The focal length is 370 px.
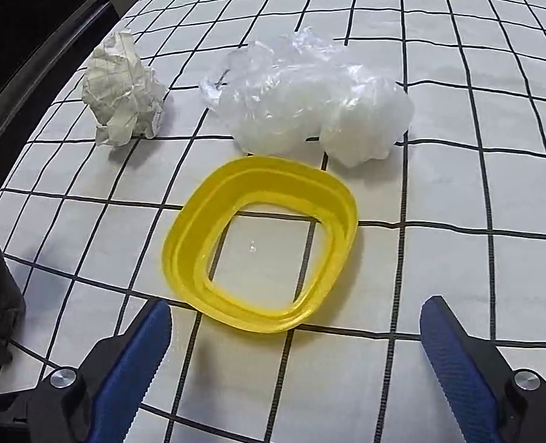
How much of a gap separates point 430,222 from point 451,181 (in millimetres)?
25

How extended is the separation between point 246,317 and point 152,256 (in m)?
0.058

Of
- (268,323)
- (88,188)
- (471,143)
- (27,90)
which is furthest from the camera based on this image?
(27,90)

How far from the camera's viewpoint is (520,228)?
132mm

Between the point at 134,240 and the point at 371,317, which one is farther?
the point at 134,240

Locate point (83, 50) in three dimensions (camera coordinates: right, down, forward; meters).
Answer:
(-0.401, -0.353, 0.639)

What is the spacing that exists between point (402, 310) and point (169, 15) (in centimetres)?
33.6

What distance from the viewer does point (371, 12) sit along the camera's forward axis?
0.240m

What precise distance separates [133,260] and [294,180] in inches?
3.36

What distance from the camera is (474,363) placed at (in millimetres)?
76

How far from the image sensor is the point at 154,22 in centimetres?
31.4

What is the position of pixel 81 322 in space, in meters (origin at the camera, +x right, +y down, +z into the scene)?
(-0.094, 0.049, 0.158)

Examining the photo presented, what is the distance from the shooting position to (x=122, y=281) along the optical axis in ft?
0.538

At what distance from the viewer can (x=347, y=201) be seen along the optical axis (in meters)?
0.146

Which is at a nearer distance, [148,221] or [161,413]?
[161,413]

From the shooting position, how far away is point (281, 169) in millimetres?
162

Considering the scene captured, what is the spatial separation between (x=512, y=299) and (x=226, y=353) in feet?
0.372

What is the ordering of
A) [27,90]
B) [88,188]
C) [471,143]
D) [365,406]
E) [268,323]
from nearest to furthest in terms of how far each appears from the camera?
[365,406]
[268,323]
[471,143]
[88,188]
[27,90]

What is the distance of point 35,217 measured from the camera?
0.668 feet

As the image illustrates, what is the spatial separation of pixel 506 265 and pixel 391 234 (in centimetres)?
5.0

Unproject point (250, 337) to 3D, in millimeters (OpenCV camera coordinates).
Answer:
(-9, 45, 138)

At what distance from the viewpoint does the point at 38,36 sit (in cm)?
51.9

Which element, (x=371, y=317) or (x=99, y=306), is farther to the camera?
(x=99, y=306)
